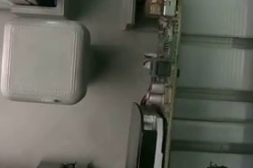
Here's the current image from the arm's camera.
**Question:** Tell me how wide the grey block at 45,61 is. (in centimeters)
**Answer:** approximately 3.0 cm

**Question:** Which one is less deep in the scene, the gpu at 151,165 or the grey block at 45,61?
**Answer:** the grey block

